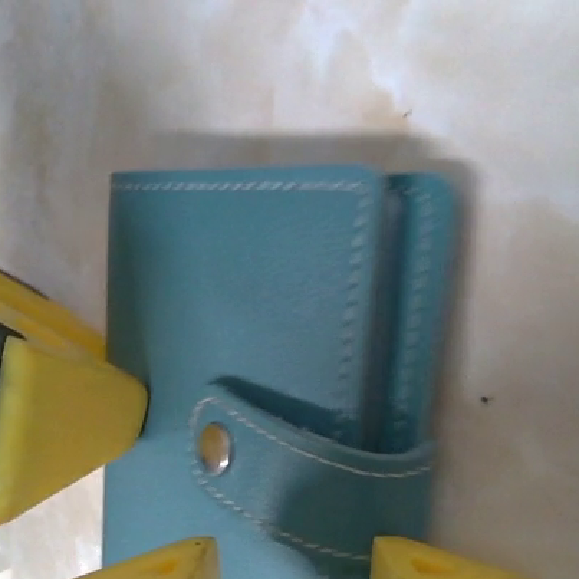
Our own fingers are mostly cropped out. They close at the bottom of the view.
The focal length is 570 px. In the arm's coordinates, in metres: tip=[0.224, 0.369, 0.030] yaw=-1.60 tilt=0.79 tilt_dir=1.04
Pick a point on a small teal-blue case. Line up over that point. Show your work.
Small teal-blue case: at (278, 315)
Going straight down, the gripper lands at: (310, 556)
Gap right in the picture: about -0.008 m
Gap up in the picture: about 0.041 m
Picture right, in the arm's axes = (cos(yaw), sin(yaw)) = (cos(-1.60), sin(-1.60)) = (-0.029, -1.000)
Picture up, in the arm's axes = (-sin(yaw), cos(yaw)) = (1.000, -0.029)
Move = gap right * picture right + gap up * picture up = -0.008 * (-0.029, -1.000) + 0.041 * (1.000, -0.029) = (0.041, 0.007) m
Target = tip + move = (0.224, 0.369) + (0.041, 0.007) = (0.265, 0.376) m
Distance to move = sqrt(0.041^2 + 0.007^2) = 0.042 m
Lined up already (within 0.02 m)? 0.042 >= 0.02, so no
